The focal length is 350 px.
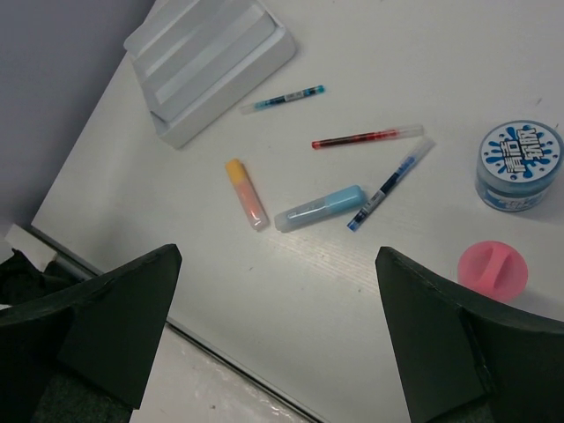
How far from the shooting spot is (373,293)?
1.239 feet

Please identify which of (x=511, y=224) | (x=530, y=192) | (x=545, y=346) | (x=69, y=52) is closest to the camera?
(x=545, y=346)

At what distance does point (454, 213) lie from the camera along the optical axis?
370 mm

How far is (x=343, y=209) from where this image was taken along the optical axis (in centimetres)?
41.7

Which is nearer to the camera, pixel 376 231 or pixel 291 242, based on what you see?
pixel 376 231

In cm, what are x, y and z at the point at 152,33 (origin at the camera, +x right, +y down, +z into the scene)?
(-29.7, -37.9, 73.7)

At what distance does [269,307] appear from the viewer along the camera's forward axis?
16.68 inches

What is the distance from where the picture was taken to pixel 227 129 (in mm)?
559

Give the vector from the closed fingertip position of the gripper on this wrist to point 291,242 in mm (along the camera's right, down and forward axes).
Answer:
(8, 24, 292)

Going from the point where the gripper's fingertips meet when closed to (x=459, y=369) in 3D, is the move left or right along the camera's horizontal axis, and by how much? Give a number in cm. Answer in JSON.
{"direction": "right", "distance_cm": 4.3}

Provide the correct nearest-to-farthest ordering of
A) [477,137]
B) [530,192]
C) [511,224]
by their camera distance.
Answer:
[530,192] → [511,224] → [477,137]

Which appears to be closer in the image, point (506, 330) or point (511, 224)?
point (506, 330)

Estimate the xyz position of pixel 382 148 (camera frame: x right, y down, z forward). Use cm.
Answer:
(11.5, -7.6, 43.1)

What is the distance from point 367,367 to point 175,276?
27.7cm

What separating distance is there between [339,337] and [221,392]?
16.0 centimetres

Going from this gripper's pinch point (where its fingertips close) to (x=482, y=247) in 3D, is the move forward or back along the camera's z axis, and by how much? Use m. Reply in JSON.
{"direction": "forward", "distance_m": 0.086}

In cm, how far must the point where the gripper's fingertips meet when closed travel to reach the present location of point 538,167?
26.1

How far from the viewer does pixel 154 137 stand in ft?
2.08

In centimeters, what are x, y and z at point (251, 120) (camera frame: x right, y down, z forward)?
(-6.0, -13.9, 54.3)

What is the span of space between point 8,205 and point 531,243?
0.90 m

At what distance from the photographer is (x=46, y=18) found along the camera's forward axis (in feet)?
2.25

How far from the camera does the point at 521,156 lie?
296mm

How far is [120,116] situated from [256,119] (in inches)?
13.57

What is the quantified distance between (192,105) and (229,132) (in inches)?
4.53

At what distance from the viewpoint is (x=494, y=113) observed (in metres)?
0.39

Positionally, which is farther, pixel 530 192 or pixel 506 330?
pixel 530 192

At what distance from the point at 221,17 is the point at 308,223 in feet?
1.47
